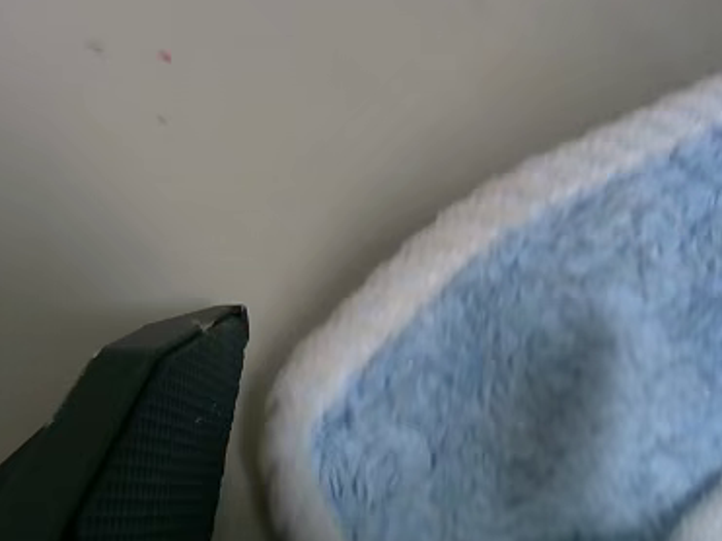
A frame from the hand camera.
I'm wondering how far the spot at pixel (312, 512) is from the spot at pixel (536, 183). I need it in mm. Tell me briefly.
Roughly 66 mm in a straight line.
How far does the spot at pixel (232, 308) lie from the point of view of this shot? I need it in mm. Tell me briefly.
Looks like 94 mm.
Let me know the depth of the spot at pixel (666, 510). I need it in mm. Tell me briefly.
Somewhere near 111 mm.
camera to the spot at pixel (312, 512) distance pls
I need it in mm. Answer in a sentence.
It's roughly 96 mm from the lens.
How far apart are the spot at pixel (207, 479) and the spot at pixel (668, 113) in real space, point to point? I need it in mm. Tell me briefly.
Estimated: 100 mm.
Please report the distance between the lens and the spot at pixel (668, 113). I need it in mm. Tell me briefly.
Maybe 132 mm.
From the camera's viewpoint, is the spot at pixel (213, 218) closer in than the spot at pixel (207, 479)? (yes/no)
no
